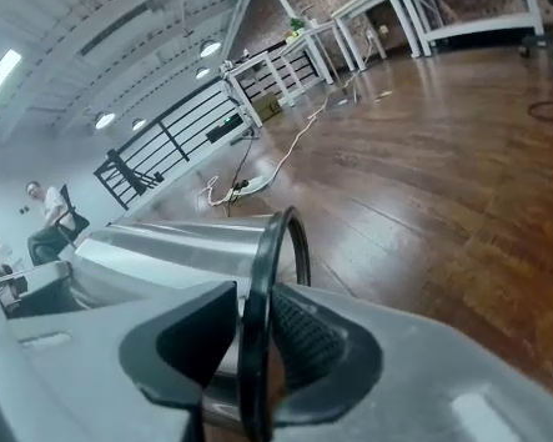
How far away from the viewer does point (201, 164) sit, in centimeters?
236.5
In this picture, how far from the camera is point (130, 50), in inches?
90.0
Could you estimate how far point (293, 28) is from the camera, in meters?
1.728
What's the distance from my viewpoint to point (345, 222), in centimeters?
43.1
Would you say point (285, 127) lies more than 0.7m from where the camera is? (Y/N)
Y
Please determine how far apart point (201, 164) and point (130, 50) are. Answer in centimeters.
348.6
